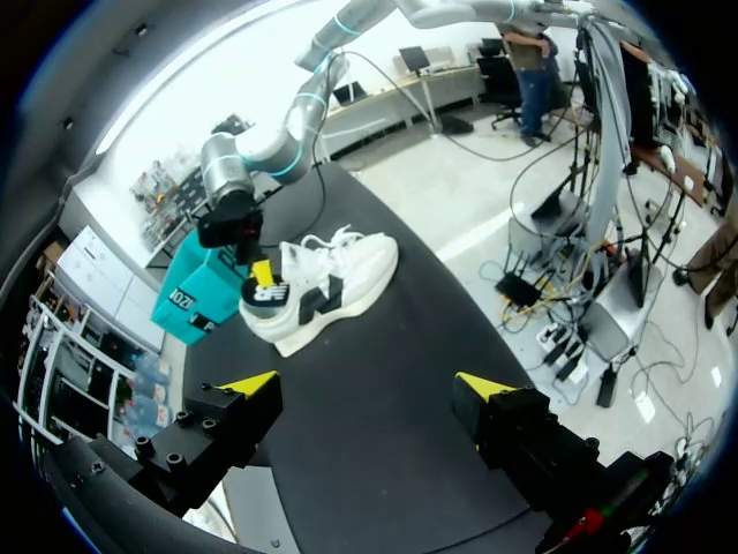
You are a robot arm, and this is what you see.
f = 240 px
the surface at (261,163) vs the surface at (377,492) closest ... The surface at (377,492)
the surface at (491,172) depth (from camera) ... 171 cm
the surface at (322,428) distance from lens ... 30 cm
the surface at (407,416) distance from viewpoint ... 28 cm
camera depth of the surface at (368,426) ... 29 cm
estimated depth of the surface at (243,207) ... 36 cm
